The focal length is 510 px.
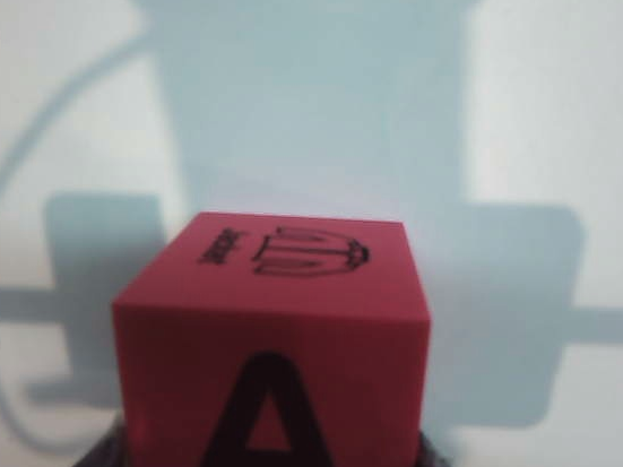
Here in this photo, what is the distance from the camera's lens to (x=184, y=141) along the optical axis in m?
0.13

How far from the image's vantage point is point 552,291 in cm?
13.3

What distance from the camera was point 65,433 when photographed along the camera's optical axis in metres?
0.16

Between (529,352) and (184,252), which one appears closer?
(184,252)

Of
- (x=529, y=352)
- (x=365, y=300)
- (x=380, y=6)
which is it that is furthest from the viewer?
(x=529, y=352)

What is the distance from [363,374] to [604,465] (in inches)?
4.38

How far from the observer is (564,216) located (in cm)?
12.6

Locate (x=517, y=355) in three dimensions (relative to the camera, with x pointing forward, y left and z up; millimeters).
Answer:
(140, -56, -33)

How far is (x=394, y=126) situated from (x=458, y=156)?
17 millimetres

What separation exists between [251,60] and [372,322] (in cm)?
6.9

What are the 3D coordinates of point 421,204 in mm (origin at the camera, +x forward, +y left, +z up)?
(127, -27, 7)

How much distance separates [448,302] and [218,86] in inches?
3.14

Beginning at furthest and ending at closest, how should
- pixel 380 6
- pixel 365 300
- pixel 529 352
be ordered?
1. pixel 529 352
2. pixel 380 6
3. pixel 365 300

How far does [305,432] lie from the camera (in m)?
0.09

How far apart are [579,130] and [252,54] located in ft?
0.25

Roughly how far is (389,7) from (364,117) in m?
0.02

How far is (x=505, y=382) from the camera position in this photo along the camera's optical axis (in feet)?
0.47

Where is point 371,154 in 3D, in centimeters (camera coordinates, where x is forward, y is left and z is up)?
(12.4, -1.4, 1.9)

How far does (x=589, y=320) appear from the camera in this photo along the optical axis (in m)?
0.14

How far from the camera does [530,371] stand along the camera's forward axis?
142 millimetres

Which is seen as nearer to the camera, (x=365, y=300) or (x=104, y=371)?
(x=365, y=300)

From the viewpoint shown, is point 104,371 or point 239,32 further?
point 104,371

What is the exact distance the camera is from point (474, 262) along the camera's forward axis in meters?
0.13
